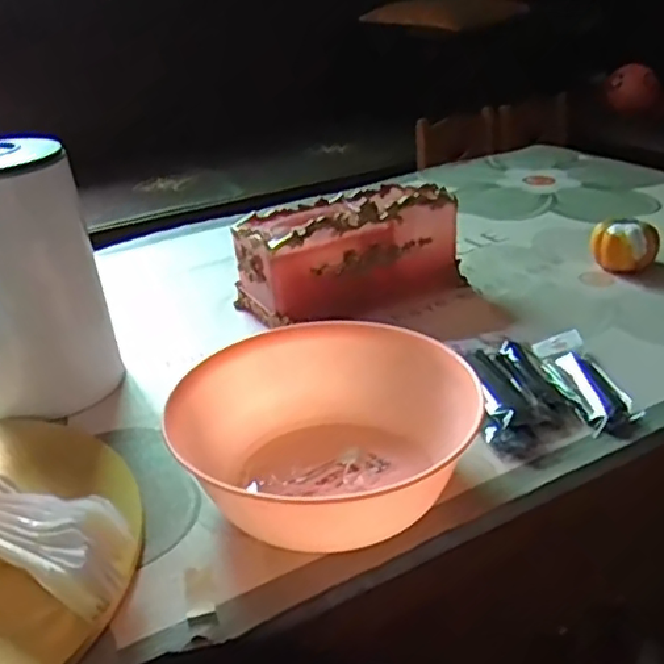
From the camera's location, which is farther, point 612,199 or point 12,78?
point 12,78

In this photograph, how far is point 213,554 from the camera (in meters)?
0.551

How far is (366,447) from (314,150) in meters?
1.559

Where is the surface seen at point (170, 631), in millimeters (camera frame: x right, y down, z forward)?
(-108, 201, 488)

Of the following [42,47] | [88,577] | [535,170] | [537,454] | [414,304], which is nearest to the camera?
[88,577]

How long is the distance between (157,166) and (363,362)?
1674 millimetres

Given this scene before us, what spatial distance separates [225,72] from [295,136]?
262mm

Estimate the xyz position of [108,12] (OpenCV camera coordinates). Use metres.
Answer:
(-0.600, -0.858, 1.957)

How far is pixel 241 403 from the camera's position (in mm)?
643

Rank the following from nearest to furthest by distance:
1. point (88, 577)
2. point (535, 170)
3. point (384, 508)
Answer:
point (88, 577), point (384, 508), point (535, 170)

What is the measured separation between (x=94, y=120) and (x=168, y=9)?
373mm

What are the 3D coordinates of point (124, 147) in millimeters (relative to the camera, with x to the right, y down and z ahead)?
(-606, -537, 2126)

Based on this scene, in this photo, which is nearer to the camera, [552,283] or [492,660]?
[492,660]

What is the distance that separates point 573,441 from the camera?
2.116 feet

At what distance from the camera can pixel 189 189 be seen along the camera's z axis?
1.846 metres

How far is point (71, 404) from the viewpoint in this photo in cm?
76.4

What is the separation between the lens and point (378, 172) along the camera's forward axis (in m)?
2.043

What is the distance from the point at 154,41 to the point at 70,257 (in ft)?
4.917

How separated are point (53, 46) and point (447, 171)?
1.230 m

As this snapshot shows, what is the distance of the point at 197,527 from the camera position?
0.578m

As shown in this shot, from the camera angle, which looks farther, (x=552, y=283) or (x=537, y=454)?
(x=552, y=283)

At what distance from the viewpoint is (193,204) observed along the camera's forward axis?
1.790 metres

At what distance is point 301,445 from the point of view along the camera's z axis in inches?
25.46
